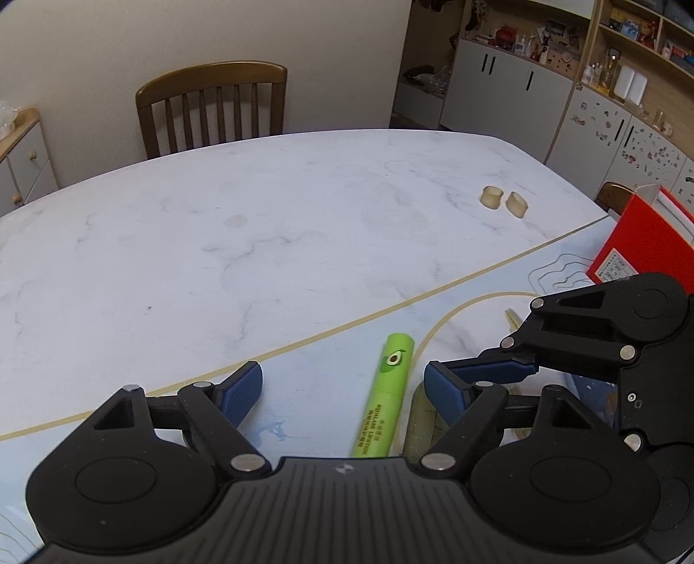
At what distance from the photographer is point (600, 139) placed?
51.46 inches

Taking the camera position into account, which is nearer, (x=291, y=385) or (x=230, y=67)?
(x=291, y=385)

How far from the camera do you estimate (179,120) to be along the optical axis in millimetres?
782

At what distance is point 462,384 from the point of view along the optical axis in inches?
4.66

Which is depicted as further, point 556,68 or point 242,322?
point 556,68

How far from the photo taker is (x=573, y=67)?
1325mm

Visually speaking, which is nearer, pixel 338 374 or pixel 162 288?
pixel 338 374

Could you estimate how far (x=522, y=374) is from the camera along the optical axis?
13.4cm

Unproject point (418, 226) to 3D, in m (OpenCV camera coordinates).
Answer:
(0.068, -0.057, 0.287)

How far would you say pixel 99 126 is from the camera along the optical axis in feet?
2.205

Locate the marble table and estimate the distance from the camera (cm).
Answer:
(260, 225), 26.1 cm

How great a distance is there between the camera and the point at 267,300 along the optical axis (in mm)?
209

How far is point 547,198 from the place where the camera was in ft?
1.283

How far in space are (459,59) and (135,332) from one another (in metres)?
2.709

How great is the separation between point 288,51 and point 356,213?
0.912 m

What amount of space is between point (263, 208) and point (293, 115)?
0.935 meters

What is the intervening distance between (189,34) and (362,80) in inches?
26.11

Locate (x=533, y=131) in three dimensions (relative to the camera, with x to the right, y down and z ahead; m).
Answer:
(1.255, -1.049, 1.702)

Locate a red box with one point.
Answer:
(641, 243)
